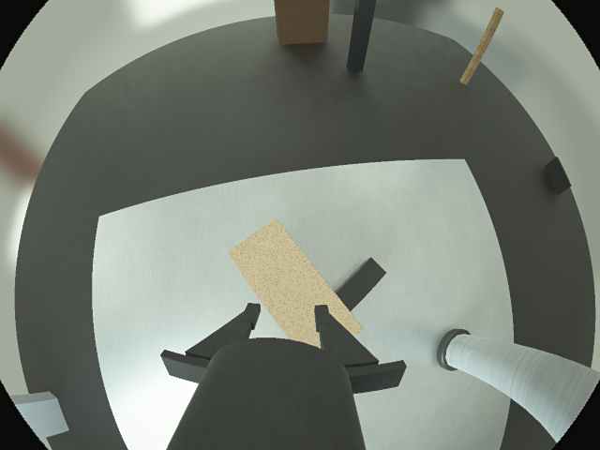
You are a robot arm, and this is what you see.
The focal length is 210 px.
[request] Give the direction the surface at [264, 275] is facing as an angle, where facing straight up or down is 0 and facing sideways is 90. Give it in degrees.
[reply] 0 degrees
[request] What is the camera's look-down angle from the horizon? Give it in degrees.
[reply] 70 degrees
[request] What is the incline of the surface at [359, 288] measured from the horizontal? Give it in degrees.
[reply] 0 degrees
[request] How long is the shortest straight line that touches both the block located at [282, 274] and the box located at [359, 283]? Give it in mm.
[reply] 6 mm
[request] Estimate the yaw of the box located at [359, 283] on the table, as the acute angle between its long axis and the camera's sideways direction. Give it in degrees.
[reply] 43 degrees
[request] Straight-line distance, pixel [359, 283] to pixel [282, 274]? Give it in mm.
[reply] 138 mm
